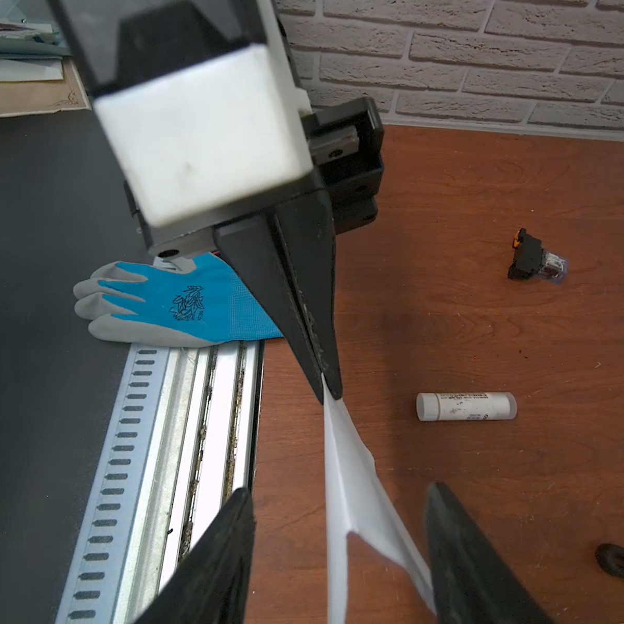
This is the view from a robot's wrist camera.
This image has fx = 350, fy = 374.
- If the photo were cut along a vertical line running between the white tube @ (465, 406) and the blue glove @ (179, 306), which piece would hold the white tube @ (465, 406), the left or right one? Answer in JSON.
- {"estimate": "right"}
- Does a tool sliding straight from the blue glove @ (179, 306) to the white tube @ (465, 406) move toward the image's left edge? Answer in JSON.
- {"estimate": "no"}
